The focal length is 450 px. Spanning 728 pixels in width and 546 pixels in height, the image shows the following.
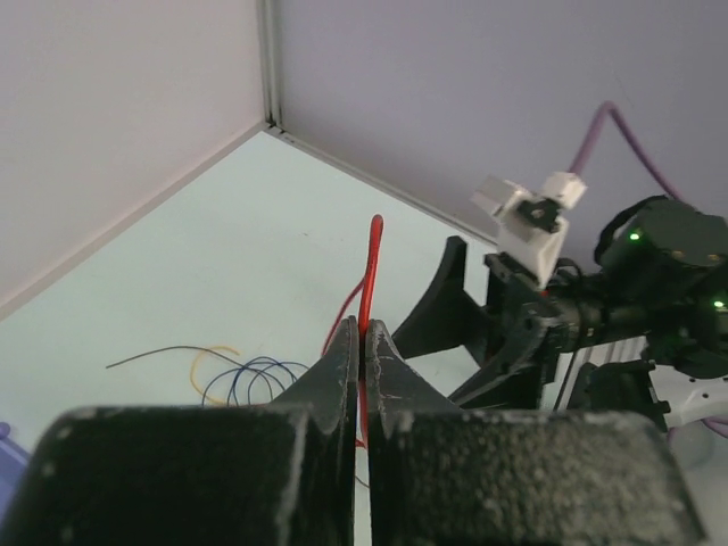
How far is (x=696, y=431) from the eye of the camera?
628mm

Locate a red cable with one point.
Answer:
(372, 256)

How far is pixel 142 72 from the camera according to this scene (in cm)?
64.0

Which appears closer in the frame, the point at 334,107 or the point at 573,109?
the point at 573,109

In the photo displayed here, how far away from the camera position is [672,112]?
1.884 feet

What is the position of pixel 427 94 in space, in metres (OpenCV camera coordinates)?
(0.099, -0.305, 0.743)

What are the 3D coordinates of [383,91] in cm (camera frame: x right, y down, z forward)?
(2.8, -32.6, 78.0)

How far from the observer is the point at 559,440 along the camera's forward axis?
0.108ft

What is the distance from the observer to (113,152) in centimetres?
66.4

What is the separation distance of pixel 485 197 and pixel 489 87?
458 millimetres

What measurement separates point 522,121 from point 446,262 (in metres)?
0.433

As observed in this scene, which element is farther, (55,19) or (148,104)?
(148,104)

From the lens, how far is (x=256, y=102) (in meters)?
0.898

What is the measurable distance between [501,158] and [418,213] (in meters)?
0.170

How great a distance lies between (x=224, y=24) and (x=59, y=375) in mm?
590

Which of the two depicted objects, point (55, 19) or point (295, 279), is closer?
point (55, 19)

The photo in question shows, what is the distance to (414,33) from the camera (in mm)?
683

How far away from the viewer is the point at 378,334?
0.411ft
